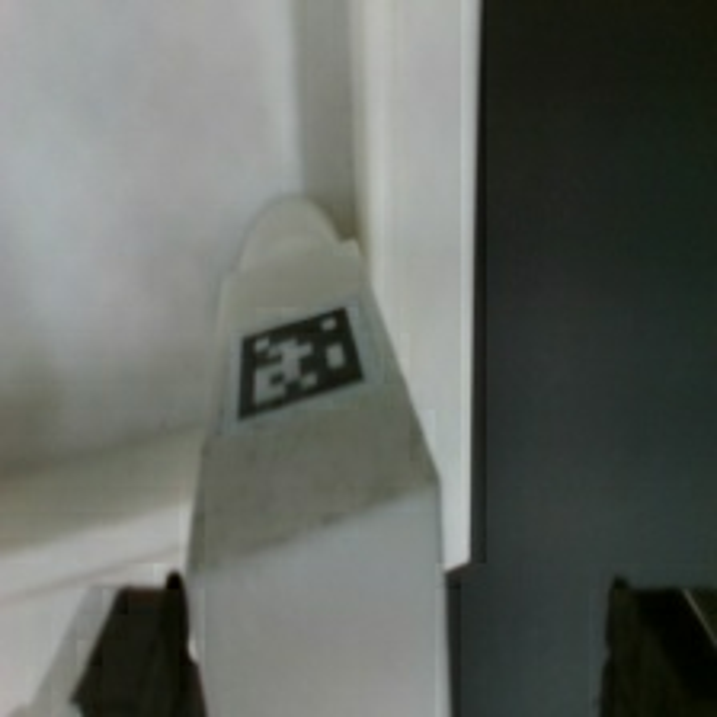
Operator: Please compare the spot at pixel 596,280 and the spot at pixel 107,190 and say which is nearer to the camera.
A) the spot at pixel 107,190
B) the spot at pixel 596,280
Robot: A
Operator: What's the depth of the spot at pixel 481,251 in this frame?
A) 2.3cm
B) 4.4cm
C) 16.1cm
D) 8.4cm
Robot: C
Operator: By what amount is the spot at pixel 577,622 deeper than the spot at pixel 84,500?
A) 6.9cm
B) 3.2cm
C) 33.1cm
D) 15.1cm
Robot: A
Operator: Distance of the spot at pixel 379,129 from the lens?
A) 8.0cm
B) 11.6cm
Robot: B
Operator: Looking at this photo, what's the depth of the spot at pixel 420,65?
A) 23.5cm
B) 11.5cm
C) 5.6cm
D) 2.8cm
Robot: B
